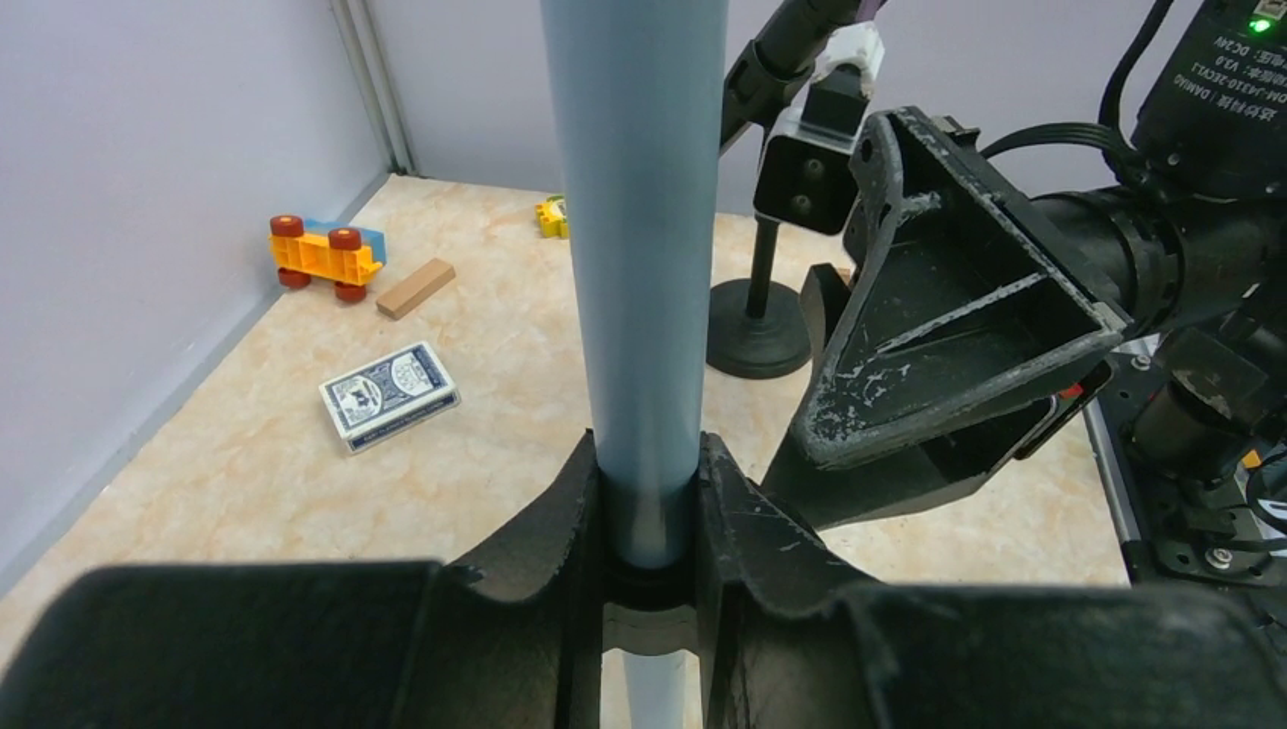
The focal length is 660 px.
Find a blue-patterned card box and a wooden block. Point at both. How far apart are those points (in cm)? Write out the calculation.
Blue-patterned card box: at (390, 392), depth ≈ 50.7 cm
Wooden block: at (415, 287), depth ≈ 60.4 cm
Offset in the image plane ≈ 9.4 cm
Depth offset = 60.4 − 50.7 = 9.7 cm
Straight-line distance = √(offset in the image plane² + depth offset²) = √(9.4² + 9.7²) = 13.5 cm
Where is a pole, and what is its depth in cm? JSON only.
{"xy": [636, 228], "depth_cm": 7.7}
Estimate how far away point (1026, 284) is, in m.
0.165
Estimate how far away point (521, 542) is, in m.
0.086
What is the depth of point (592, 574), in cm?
10.3
